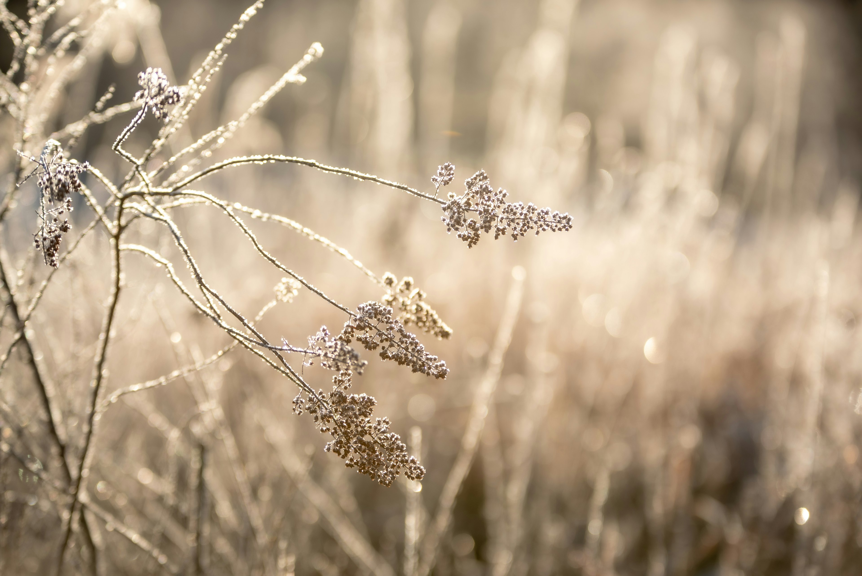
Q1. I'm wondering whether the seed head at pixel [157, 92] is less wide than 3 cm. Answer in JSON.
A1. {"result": true}

